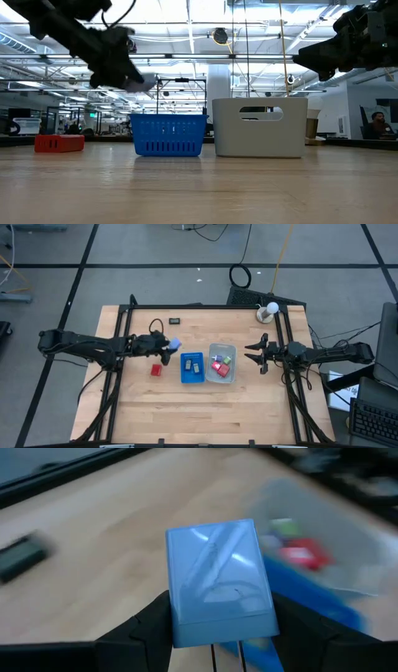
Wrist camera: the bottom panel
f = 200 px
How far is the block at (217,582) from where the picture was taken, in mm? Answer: Close to 90 mm.
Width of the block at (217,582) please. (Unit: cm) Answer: Maybe 4.4 cm.
